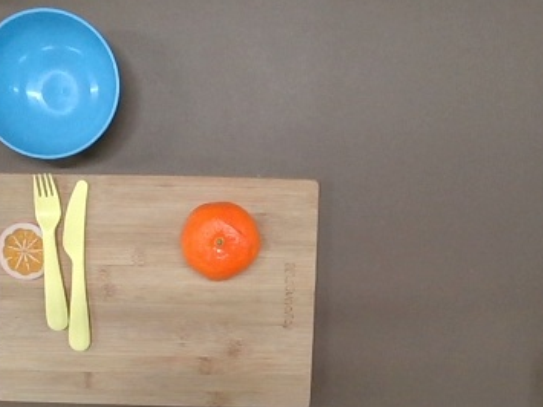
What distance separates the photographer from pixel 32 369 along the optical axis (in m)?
0.589

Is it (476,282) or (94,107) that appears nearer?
(94,107)

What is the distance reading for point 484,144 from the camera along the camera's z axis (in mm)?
627

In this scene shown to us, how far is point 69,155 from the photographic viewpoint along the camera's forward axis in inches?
21.53

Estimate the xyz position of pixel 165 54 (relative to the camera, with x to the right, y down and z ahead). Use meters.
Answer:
(-0.106, -0.148, 0.598)

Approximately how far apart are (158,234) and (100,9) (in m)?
0.231

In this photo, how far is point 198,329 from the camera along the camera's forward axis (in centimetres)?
60.0

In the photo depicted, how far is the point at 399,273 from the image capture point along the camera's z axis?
62.6cm

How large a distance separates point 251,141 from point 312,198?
85 millimetres

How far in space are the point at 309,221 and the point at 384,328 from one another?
0.466 ft

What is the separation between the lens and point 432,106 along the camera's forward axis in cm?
62.1

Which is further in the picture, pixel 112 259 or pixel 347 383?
pixel 347 383

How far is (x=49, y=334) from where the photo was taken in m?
0.588

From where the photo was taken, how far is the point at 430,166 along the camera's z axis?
0.624 m

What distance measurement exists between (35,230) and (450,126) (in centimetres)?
43.2

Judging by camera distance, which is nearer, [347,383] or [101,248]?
[101,248]

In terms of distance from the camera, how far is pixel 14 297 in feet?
1.915

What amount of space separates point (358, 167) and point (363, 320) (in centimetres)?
16.0

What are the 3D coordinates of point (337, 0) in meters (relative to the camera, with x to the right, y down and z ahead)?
(0.064, -0.200, 0.609)

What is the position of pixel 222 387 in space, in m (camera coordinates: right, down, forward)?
(-0.051, 0.193, 0.605)

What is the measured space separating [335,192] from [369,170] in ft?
0.133
